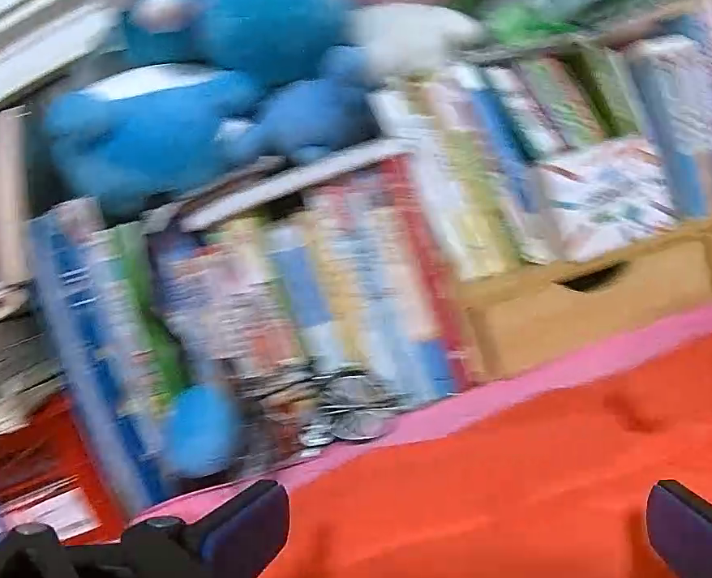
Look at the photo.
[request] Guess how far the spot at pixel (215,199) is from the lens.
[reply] ~20.8in.
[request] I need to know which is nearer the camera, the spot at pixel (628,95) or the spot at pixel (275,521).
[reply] The spot at pixel (275,521).
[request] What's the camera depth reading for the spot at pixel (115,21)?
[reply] ~19.6in.
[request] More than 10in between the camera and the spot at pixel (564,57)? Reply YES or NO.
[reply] YES.
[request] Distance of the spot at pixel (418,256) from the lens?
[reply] ~20.6in.
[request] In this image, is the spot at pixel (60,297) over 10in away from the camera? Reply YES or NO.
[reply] YES.
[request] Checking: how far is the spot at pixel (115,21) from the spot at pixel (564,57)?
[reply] ~17.2in.
